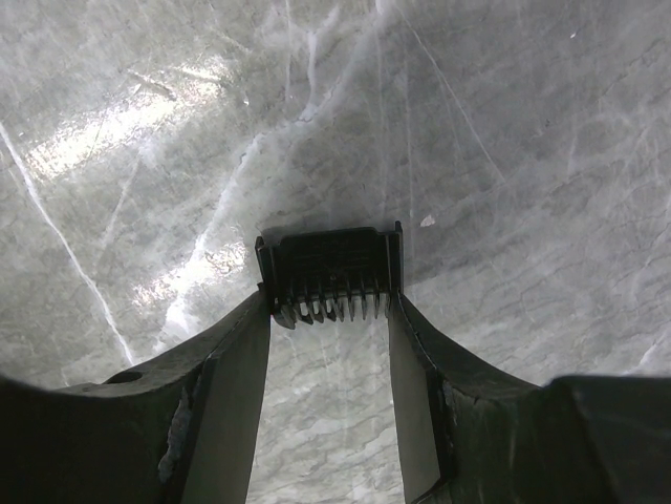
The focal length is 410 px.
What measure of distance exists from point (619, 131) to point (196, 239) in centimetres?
14.6

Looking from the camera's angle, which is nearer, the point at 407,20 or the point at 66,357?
the point at 407,20

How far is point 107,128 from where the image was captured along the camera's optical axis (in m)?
0.126

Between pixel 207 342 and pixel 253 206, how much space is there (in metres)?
0.058

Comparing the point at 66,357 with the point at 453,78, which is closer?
the point at 453,78

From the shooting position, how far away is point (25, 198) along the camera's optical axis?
0.443 ft

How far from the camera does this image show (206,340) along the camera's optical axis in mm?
97

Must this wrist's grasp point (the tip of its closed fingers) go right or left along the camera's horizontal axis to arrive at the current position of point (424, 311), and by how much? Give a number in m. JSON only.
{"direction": "right", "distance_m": 0.037}

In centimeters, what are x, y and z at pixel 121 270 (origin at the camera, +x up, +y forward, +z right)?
(-0.8, 15.0, -8.1)

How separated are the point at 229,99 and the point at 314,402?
0.435ft

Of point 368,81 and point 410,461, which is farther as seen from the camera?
point 368,81

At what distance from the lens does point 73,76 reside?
118 mm

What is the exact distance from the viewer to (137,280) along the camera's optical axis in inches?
5.99

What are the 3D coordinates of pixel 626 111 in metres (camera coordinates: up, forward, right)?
(0.044, 0.130, 0.090)

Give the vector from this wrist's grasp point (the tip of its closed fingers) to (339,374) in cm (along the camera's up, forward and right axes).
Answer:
(-3.6, 3.0, 0.3)

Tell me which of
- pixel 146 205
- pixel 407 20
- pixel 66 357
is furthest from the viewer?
pixel 66 357

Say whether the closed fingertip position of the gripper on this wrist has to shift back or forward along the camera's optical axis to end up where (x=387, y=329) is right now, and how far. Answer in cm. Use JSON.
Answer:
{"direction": "forward", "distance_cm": 1.8}

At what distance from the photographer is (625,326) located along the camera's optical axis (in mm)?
173

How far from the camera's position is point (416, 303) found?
162 mm

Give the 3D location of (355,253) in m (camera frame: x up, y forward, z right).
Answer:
(-0.001, 0.143, 0.004)

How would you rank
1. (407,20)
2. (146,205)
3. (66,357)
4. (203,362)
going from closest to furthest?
(203,362)
(407,20)
(146,205)
(66,357)

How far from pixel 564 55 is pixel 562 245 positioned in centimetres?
6.6

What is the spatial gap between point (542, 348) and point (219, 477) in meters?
0.144

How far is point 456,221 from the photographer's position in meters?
0.146

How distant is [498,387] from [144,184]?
122mm

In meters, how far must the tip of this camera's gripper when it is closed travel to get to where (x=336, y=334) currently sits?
0.025

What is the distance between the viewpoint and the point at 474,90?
0.410 feet
